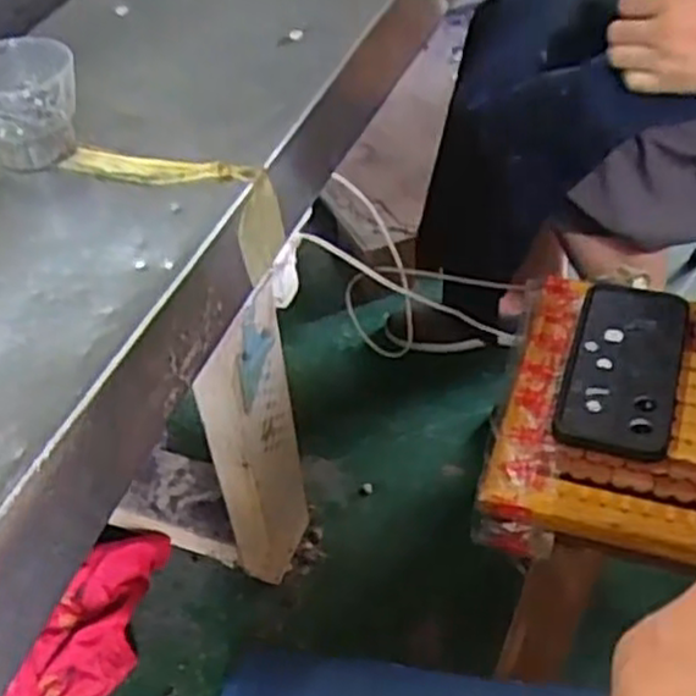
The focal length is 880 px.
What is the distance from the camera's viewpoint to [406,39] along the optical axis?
2.609ft

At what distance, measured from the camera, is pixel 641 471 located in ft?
1.996

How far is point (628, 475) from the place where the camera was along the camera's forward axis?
23.95 inches

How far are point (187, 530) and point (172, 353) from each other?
687 mm

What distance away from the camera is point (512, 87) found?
917 millimetres

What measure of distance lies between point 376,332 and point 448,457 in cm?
29.5

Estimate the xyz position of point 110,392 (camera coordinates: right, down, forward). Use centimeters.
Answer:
(-10.0, 1.9, 36.8)

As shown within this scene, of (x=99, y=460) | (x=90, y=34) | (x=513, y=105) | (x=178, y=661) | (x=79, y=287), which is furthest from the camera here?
(x=178, y=661)

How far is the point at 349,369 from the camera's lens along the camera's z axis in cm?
138.1

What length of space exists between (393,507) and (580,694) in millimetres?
740

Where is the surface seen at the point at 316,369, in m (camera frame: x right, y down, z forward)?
(-0.050, 0.034, 1.396)

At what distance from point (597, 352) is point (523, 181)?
0.909ft

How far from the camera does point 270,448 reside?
0.894 meters

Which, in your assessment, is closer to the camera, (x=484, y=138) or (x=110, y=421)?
(x=110, y=421)

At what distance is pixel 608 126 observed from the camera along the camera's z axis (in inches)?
33.48

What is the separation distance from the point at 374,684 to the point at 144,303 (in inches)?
8.55

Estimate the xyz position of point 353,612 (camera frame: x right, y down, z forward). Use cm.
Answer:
(0.6, 29.7, 97.7)

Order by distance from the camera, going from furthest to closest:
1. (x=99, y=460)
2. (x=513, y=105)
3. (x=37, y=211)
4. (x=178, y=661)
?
(x=178, y=661)
(x=513, y=105)
(x=37, y=211)
(x=99, y=460)

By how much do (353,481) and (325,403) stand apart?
0.561 ft

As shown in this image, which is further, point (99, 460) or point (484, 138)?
point (484, 138)

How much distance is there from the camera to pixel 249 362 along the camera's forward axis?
2.608 feet

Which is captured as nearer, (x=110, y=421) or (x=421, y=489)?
(x=110, y=421)

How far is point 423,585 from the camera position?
0.974 metres
